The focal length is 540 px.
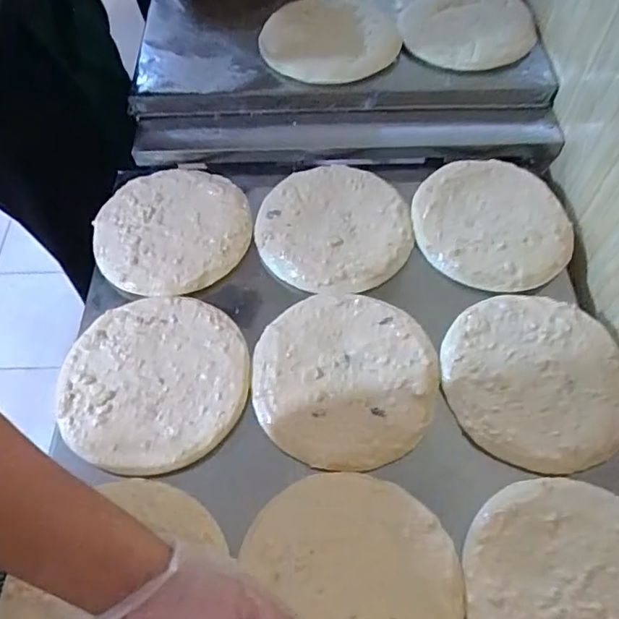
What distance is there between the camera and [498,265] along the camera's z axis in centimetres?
64.6

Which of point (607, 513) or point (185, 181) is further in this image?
point (185, 181)

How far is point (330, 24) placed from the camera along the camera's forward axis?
835 mm

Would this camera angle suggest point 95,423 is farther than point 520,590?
Yes

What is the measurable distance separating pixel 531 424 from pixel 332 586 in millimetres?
256

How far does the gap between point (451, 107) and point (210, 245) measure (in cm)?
41.1

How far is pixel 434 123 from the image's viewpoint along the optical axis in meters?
0.800

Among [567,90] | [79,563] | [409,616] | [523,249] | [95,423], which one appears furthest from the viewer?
[567,90]

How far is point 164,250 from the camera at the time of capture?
2.217 ft

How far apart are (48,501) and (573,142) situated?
0.754 m

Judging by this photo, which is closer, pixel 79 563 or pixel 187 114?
pixel 79 563

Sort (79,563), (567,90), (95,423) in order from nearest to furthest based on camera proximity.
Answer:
(79,563)
(95,423)
(567,90)

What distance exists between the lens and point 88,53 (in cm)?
68.5

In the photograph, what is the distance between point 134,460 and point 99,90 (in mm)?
489

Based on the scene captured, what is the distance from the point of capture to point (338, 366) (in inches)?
23.33

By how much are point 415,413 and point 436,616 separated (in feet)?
0.604

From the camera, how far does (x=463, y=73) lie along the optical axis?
77.1 centimetres

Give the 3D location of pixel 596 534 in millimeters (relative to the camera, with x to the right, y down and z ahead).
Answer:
(265, 208, 494)

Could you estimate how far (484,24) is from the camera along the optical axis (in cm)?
83.3

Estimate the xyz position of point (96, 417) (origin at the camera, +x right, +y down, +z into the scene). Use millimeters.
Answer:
(-225, 114, 566)

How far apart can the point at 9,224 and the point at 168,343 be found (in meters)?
1.336

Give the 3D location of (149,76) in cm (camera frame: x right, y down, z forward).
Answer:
(-23.0, -33.5, 77.0)

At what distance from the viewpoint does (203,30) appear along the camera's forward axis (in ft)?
2.980
